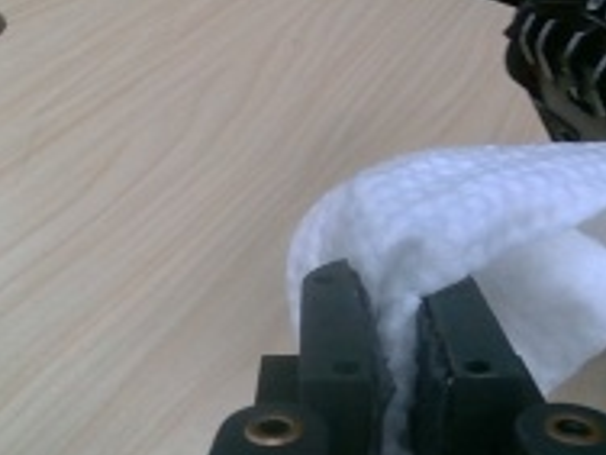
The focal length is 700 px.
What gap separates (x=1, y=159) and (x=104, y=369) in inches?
5.02

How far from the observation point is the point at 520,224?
103 millimetres

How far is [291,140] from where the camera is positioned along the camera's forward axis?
0.35 meters

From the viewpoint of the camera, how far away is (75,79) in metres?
0.37

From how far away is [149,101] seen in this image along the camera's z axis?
1.190ft

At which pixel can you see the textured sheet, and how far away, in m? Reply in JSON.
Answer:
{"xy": [533, 233], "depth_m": 0.105}

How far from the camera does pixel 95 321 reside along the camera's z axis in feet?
0.85

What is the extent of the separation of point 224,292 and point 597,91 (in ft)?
0.52

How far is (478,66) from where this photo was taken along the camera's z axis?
429 mm

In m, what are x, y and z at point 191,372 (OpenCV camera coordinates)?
(-0.040, 0.052, 0.247)

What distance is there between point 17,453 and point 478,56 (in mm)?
345

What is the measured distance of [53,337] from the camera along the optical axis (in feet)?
0.83

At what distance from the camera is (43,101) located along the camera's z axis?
1.156 ft

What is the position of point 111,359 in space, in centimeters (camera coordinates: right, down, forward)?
(-6.8, 4.7, 24.7)

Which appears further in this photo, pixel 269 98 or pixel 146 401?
pixel 269 98

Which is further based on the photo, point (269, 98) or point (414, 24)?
point (414, 24)

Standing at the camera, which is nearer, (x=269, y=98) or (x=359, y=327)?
(x=359, y=327)

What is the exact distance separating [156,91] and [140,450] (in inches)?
8.08
